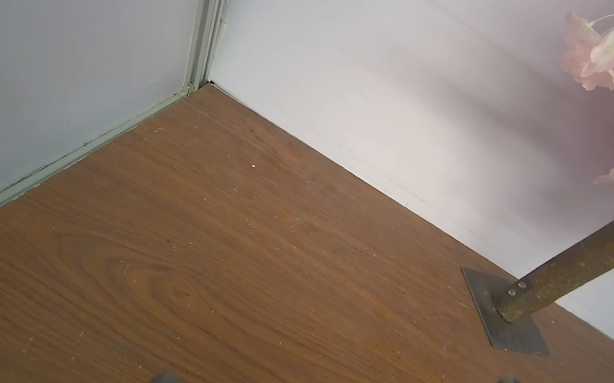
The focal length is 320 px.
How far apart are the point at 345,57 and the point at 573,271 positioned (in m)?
0.491

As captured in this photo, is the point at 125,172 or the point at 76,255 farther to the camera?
the point at 125,172

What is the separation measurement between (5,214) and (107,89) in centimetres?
19.5

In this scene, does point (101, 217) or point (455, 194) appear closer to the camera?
point (101, 217)

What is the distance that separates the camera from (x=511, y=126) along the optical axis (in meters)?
0.545

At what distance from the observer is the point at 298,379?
34.8 cm

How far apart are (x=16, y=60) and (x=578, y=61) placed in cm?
53.9

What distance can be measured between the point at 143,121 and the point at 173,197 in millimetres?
156

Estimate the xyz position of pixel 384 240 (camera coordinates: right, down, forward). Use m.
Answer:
(0.144, 0.086, 0.578)

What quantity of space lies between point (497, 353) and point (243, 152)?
1.724 feet

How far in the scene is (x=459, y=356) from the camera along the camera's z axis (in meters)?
0.464

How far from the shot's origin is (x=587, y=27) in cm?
28.6

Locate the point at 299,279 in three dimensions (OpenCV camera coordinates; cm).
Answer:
(-0.8, 11.3, 43.5)

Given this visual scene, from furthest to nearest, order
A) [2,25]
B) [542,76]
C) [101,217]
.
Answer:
[542,76], [101,217], [2,25]

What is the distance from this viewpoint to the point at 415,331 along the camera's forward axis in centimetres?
46.1

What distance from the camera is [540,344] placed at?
55.4cm

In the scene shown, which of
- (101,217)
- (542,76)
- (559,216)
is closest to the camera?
(101,217)

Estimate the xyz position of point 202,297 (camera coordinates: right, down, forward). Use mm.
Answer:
(-114, 111, 365)

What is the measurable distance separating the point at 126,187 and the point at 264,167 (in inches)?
8.18

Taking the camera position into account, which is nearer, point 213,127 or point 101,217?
point 101,217

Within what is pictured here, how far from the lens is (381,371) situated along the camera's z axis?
15.55 inches

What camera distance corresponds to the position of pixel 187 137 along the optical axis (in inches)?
20.61

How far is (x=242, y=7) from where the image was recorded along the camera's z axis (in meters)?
0.587
